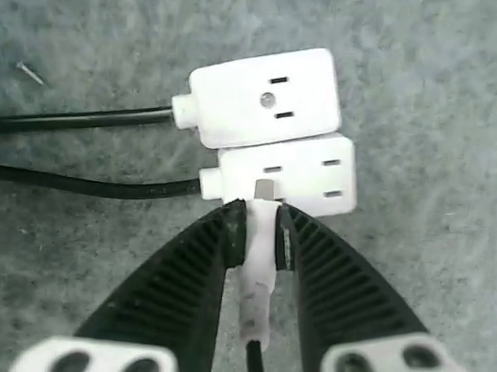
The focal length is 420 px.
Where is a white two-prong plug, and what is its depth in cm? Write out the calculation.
Location: (256, 264)
Edge pixels: (253, 341), (261, 179)
Size in the image = sqrt((261 - 253)^2 + (341 - 179)^2) = 162 px
Real size ≈ 5.3 cm
Distance = focal length * real size / size in the image = 420 * 5.3 / 162 = 13.7 cm
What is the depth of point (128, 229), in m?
0.159
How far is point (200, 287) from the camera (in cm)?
9.7
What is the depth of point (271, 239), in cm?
13.0
